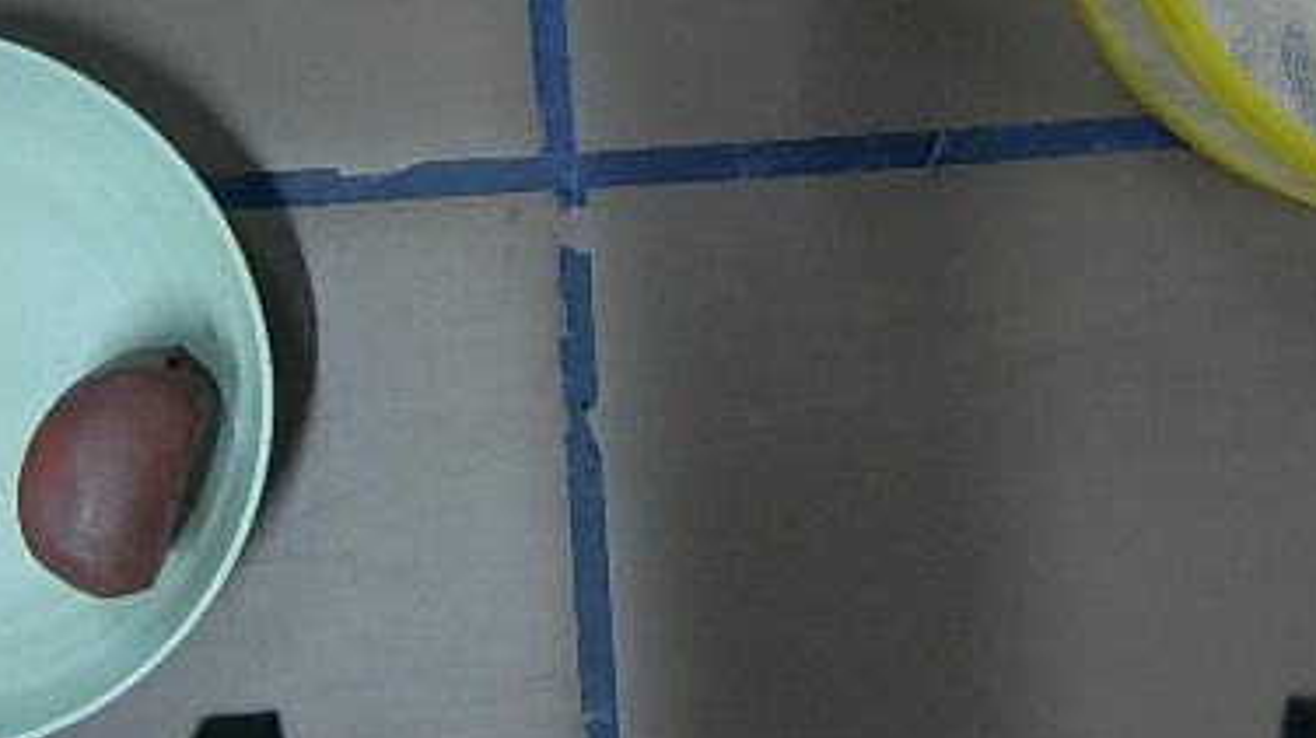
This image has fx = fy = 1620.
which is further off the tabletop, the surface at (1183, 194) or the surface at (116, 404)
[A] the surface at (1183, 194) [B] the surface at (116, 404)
B
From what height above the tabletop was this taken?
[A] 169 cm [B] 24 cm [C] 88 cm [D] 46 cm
D
